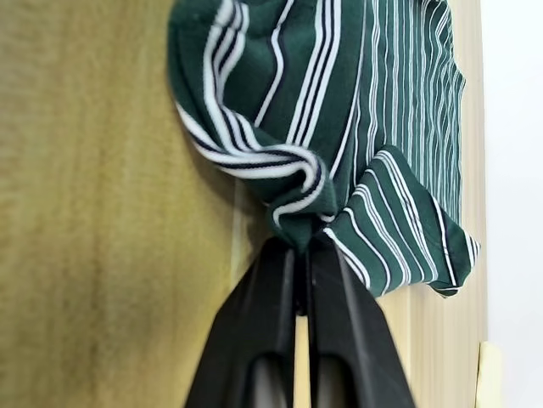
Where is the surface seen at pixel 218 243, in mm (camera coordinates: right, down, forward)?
(-20, 9, 92)

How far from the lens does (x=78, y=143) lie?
2.96 inches

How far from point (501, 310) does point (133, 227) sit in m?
0.738

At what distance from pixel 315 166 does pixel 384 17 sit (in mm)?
178

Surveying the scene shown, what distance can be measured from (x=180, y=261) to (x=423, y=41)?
11.75 inches

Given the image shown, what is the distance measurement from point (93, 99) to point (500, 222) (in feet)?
2.395

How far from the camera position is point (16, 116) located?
62mm

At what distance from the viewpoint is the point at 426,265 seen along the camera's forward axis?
0.200 m

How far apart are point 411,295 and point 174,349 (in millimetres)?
200

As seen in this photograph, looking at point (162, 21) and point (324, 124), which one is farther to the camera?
point (324, 124)

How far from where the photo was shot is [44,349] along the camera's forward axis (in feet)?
0.210

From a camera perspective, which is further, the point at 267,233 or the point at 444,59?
the point at 444,59

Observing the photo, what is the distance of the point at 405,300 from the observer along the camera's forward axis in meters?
0.207

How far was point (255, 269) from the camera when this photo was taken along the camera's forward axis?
0.076 metres

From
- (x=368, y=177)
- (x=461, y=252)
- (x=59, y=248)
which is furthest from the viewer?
(x=461, y=252)

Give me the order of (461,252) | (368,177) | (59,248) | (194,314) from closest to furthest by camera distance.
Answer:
(59,248)
(194,314)
(368,177)
(461,252)

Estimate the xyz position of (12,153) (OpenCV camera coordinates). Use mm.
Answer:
(-63, -16, 61)

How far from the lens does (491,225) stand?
1.853 feet

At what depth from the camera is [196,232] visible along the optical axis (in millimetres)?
88

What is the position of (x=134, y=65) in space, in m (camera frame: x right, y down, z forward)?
(-0.042, -0.046, 0.078)

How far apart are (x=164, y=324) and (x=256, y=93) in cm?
8.5

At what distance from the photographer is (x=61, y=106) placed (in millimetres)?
71
